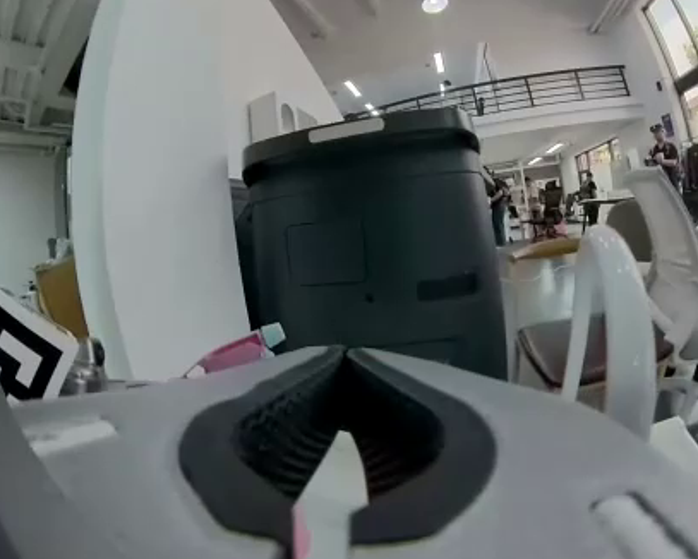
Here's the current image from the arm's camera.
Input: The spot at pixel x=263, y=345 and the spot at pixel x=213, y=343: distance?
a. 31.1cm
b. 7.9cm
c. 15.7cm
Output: a
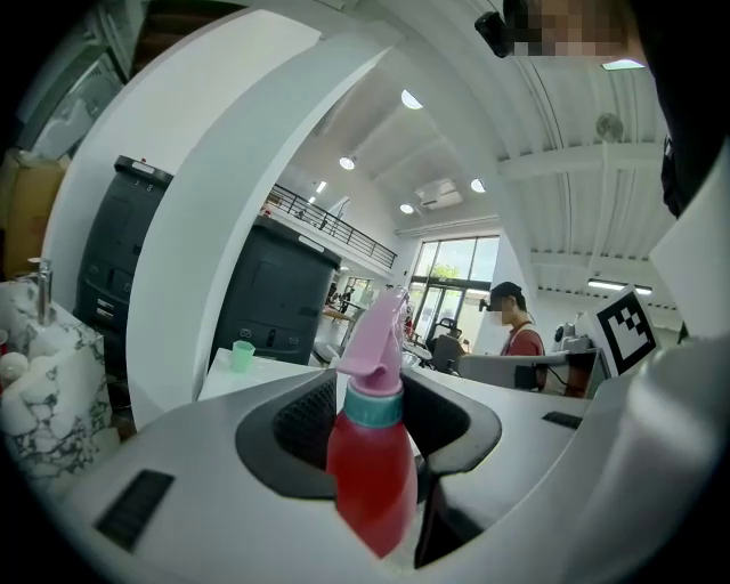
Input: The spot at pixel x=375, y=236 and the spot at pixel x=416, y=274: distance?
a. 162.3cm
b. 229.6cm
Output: b
